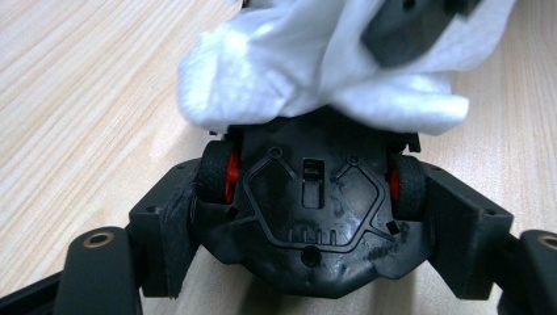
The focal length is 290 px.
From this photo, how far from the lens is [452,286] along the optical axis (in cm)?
6.9

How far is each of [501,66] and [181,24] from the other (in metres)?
0.182

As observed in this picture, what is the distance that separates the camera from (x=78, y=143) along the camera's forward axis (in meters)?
0.138

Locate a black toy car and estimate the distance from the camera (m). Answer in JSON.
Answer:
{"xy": [309, 217], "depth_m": 0.074}

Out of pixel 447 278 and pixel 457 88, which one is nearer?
pixel 447 278

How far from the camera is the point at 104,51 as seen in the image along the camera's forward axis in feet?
0.560

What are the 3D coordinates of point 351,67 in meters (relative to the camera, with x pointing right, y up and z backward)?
(0.017, 0.021, -0.068)

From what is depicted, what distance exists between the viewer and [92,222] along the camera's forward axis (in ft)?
0.386

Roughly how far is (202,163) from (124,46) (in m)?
0.136

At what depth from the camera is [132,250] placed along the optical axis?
2.43 inches

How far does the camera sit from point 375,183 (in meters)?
0.077

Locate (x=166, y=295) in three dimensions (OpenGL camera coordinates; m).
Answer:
(-0.027, -0.033, -0.068)

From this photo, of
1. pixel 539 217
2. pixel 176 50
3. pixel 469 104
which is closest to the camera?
pixel 539 217

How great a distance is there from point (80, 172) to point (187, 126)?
0.052 metres

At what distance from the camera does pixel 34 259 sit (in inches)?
4.39

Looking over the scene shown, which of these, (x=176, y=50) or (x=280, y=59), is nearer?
(x=280, y=59)

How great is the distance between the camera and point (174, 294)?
0.225ft

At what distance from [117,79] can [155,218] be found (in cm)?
12.9
